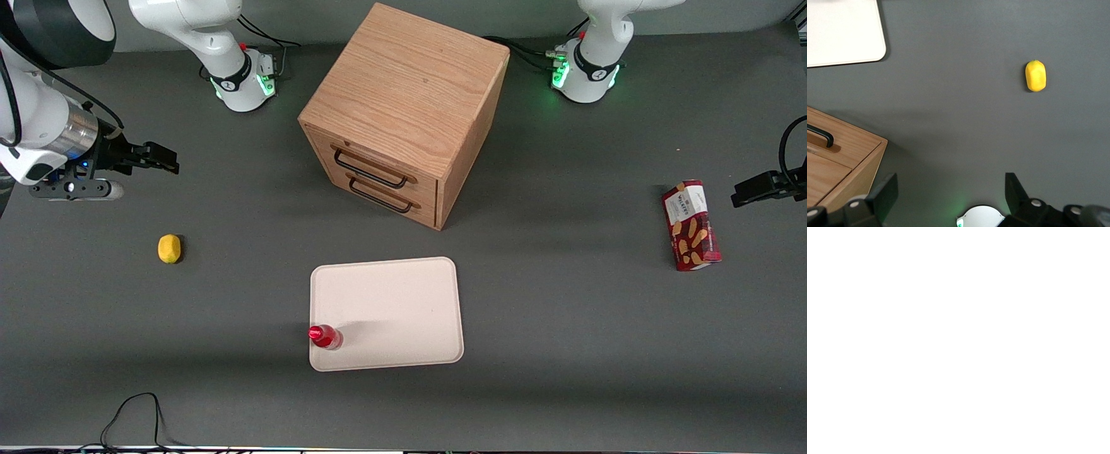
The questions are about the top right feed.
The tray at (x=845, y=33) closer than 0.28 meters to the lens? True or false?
False
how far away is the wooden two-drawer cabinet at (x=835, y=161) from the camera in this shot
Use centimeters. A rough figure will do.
41
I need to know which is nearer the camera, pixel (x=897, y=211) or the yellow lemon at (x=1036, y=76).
yellow lemon at (x=1036, y=76)
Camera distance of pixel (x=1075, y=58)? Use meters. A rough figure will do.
0.48
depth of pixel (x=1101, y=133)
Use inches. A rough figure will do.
22
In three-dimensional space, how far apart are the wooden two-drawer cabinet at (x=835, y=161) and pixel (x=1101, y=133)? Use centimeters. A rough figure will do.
73
